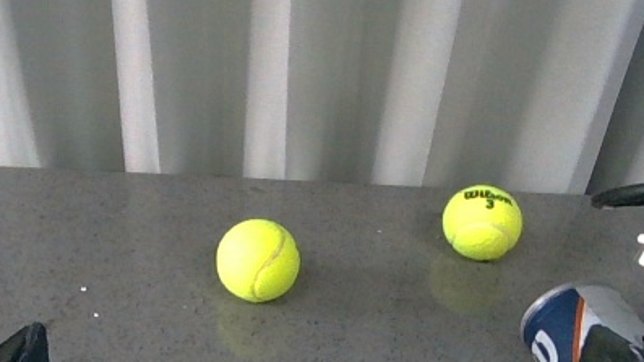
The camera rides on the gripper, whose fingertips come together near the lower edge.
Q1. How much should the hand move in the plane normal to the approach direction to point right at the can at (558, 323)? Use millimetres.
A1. Go 181 millimetres right and 185 millimetres down.

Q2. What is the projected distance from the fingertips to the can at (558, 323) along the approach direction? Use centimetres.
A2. Estimated 23.0 centimetres.

